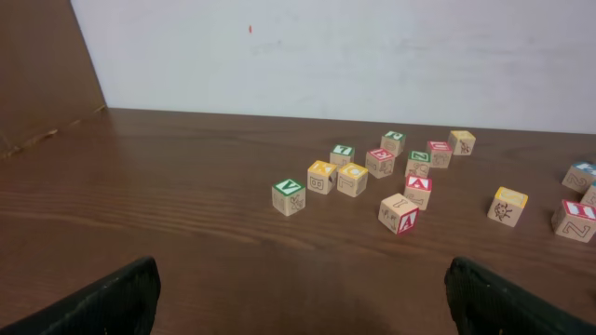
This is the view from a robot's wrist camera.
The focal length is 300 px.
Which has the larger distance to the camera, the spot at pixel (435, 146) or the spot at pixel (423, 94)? spot at pixel (423, 94)
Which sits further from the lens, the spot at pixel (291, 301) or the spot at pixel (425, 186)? spot at pixel (425, 186)
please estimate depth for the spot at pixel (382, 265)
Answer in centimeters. 30.2
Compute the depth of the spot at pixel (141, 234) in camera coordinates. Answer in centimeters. 33.8
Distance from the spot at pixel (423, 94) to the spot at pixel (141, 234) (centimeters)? 51.6
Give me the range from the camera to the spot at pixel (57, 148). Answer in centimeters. 51.5
